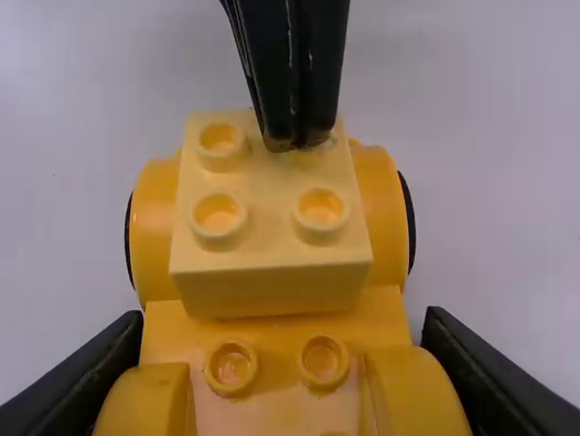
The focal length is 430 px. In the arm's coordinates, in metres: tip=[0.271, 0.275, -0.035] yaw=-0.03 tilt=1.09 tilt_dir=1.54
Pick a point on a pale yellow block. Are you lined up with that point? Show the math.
Pale yellow block: at (270, 237)
Where the gripper would land if lowered straight down: (286, 334)
Offset right in the picture ≈ -0.002 m
Offset up in the picture ≈ 0.004 m
Picture right, in the arm's axes = (cos(yaw), sin(yaw)) = (cos(-0.03), sin(-0.03)) = (1.000, -0.030)
Picture up, in the arm's axes = (-sin(yaw), cos(yaw)) = (0.030, 1.000)
Move = offset right × picture right + offset up × picture up = -0.002 × (1.000, -0.030) + 0.004 × (0.030, 1.000) = (-0.002, 0.004) m
New position = tip + move = (0.271, 0.275) + (-0.002, 0.004) = (0.269, 0.279) m
Length of the move = √((-0.002)² + 0.004²) = 0.004 m
Lined up (within 0.02 m)? 0.004 < 0.02, so yes
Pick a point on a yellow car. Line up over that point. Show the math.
Yellow car: at (158, 226)
Where the gripper would land if lowered straight down: (286, 334)
Offset right in the picture ≈ -0.024 m
Offset up in the picture ≈ 0.012 m
Picture right, in the arm's axes = (cos(yaw), sin(yaw)) = (cos(-0.03), sin(-0.03)) = (1.000, -0.030)
Picture up, in the arm's axes = (-sin(yaw), cos(yaw)) = (0.030, 1.000)
Move = offset right × picture right + offset up × picture up = -0.024 × (1.000, -0.030) + 0.012 × (0.030, 1.000) = (-0.024, 0.013) m
New position = tip + move = (0.271, 0.275) + (-0.024, 0.013) = (0.247, 0.288) m
Length of the move = √((-0.024)² + 0.013²) = 0.027 m
Lined up before the move (within 0.02 m)? 0.027 ≥ 0.02, so no
